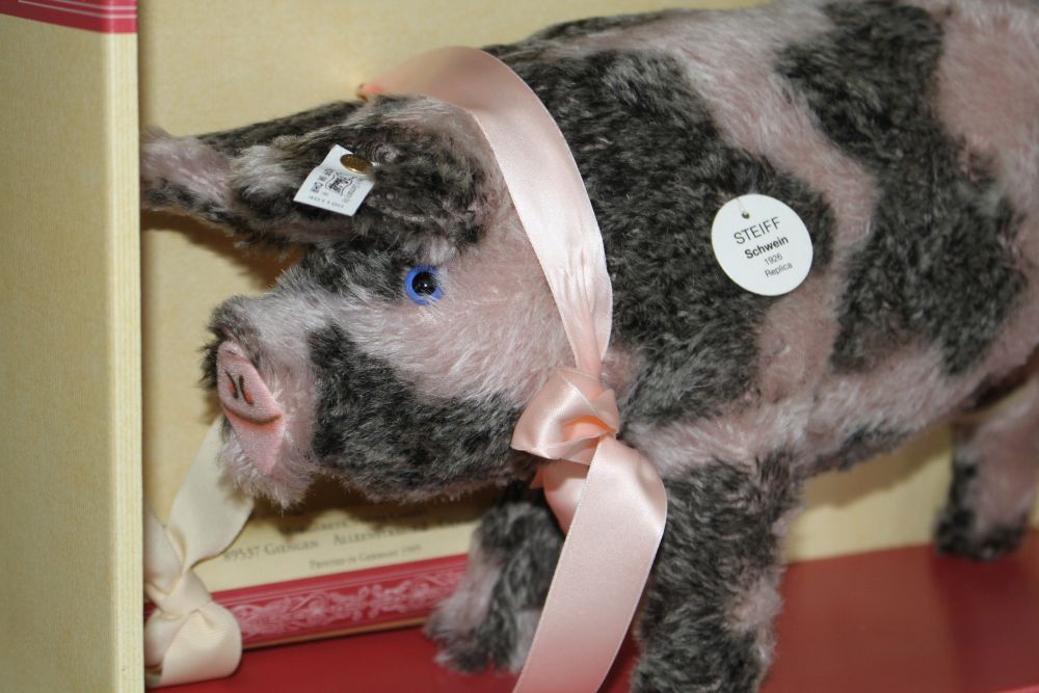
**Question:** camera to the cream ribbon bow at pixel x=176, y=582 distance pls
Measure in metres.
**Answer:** 0.631 metres from the camera.

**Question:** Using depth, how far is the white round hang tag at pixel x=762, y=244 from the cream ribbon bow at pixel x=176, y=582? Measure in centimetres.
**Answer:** My estimate is 20.7 centimetres.

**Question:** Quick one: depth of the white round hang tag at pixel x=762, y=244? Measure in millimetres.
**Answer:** That's 574 millimetres.

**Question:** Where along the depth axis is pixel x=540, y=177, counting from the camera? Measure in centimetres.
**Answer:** Roughly 55.4 centimetres.

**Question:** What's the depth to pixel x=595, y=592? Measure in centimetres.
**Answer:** It's roughly 58.0 centimetres from the lens.

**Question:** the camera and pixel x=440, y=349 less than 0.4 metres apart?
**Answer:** nope

